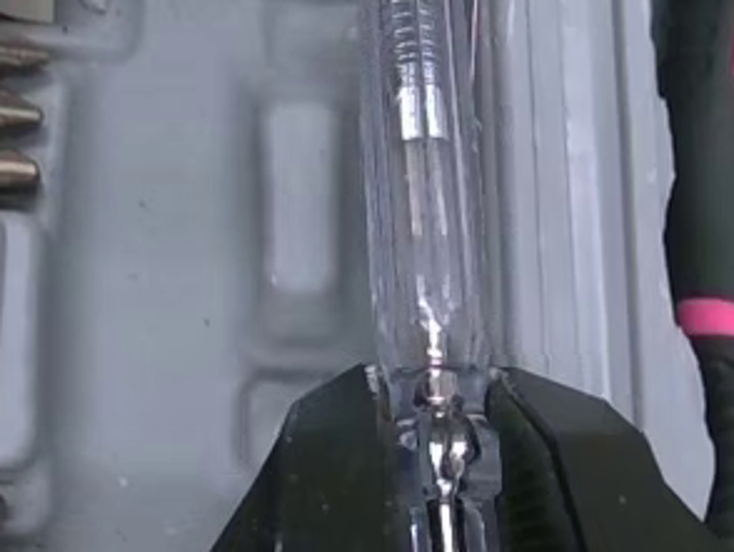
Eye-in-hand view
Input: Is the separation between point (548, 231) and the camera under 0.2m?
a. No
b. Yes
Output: b. Yes
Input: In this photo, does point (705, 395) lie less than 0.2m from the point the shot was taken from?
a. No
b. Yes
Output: b. Yes
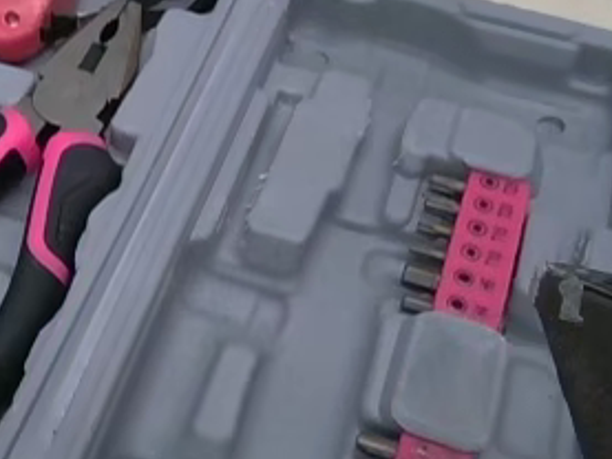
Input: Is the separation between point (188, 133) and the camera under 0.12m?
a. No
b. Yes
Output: a. No
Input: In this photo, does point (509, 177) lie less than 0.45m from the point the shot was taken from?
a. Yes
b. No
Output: a. Yes
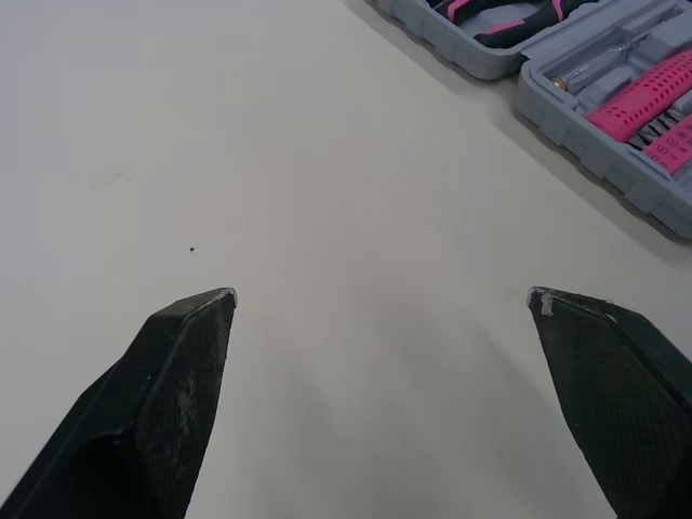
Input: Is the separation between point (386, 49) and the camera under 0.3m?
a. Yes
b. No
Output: a. Yes
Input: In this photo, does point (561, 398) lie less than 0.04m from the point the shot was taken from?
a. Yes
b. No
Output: b. No
